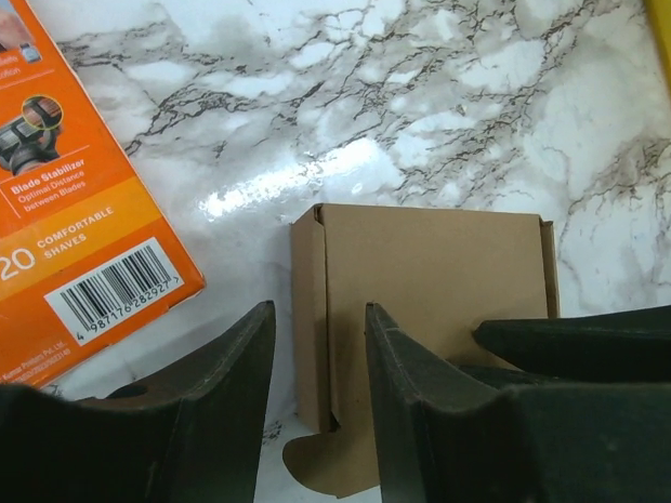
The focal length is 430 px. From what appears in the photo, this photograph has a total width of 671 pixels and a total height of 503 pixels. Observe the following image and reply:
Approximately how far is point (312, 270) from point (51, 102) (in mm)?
98

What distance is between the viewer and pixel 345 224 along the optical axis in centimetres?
16.6

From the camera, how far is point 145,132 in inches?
6.30

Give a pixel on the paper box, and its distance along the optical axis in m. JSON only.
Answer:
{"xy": [437, 264], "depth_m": 0.183}

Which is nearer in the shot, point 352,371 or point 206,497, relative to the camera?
point 206,497

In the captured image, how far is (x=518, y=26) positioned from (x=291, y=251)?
0.199m

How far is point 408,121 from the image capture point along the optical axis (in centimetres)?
21.3

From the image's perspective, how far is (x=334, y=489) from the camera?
0.486 feet

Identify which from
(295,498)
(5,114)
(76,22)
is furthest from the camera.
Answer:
(295,498)

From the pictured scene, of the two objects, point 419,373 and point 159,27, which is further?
point 159,27

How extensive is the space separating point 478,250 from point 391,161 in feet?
0.195

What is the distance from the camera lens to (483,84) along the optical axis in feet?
0.779

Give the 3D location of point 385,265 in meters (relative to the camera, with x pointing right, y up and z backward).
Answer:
(0.020, -0.006, -0.171)

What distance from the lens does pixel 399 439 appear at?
0.068m

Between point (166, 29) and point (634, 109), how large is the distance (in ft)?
1.020

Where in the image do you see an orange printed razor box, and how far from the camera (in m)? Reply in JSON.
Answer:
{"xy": [64, 212], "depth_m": 0.126}

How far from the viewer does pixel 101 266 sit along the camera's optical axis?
12.9 cm

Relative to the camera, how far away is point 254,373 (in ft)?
0.362

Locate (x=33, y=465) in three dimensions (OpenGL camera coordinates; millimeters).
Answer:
(-27, -19, -37)
